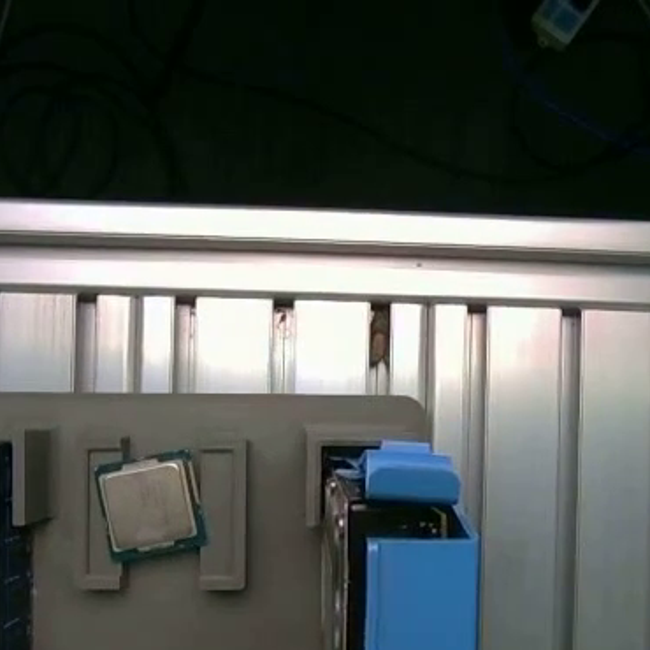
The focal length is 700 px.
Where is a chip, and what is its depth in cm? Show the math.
Location: (146, 506)
Edges: (141, 459), (160, 553)
Span in pixels = sqrt((160 - 141)**2 + (553 - 459)**2) = 96 px
True span ~ 3.7 cm
Depth = focal length * true span / span in pixels = 700 * 3.7 / 96 = 27.0 cm
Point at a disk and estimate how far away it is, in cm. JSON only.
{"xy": [413, 599], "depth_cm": 12.7}
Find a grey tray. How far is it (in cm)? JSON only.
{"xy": [246, 633], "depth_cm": 27.7}
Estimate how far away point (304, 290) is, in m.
0.29
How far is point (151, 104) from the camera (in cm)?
109.2
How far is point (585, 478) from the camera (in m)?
0.29
